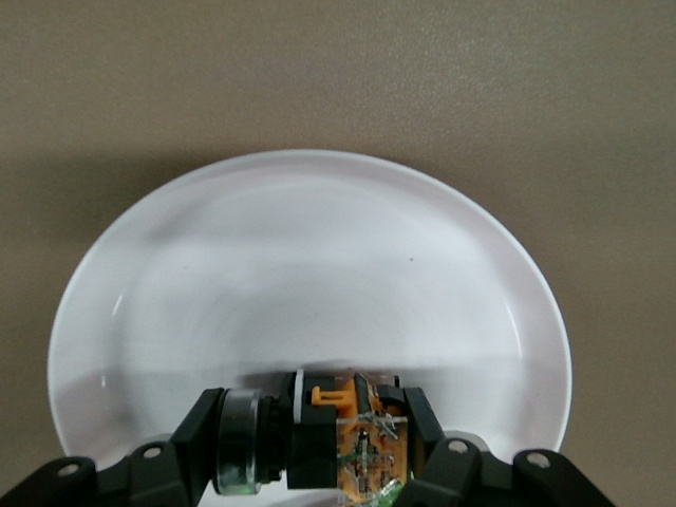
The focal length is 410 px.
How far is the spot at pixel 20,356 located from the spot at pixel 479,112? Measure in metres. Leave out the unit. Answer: 0.192
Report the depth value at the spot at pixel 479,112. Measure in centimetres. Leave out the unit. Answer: 13.5
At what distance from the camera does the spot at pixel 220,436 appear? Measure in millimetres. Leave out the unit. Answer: 126
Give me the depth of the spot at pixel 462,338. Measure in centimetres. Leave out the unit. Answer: 15.3
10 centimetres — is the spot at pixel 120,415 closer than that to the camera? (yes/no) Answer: No
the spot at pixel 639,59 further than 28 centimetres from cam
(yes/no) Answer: No
